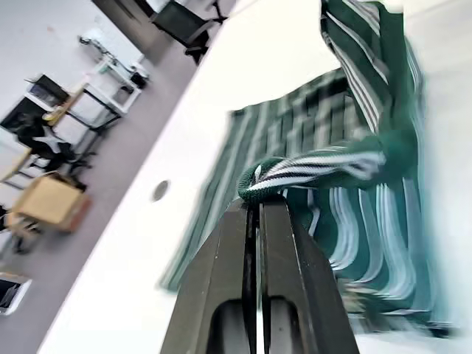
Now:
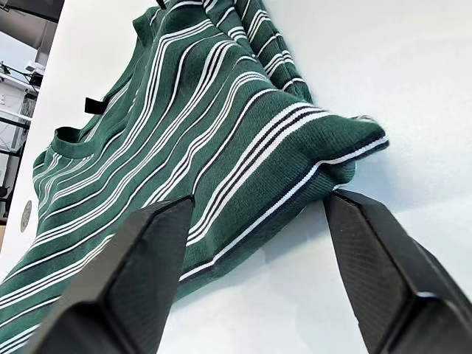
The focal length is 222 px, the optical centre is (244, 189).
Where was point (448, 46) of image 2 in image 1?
out of view
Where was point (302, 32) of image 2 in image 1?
[461, 159]
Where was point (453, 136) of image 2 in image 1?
out of view
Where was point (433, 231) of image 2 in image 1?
out of view
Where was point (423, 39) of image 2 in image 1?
out of view
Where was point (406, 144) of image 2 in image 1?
out of view
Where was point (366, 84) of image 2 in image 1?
out of view
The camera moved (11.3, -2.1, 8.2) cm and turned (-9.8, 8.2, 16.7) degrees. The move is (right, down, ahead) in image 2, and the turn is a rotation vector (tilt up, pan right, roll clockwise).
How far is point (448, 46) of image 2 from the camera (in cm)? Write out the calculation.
Same point in image 1: out of view, so can't triangulate
Depth by eye ≈ 9.2 cm
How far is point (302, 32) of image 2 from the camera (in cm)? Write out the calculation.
Same point in image 1: (461, 159)
Lens distortion: small
Without the rotation = (461, 159) rotated by (9.8, -8.2, -16.7) degrees = (395, 71)
Parallax in x = 395 - 302 = 93 px
Pixels from centre = 395 - 244 = 151 px
Depth = (focal length · move right - pixels from centre · move ahead) / parallax = (222 · 11.3 - 151 · 8.2) / 93 = (2508.6 - 1238.2) / 93 = 1270.4 / 93 = 13.7 cm
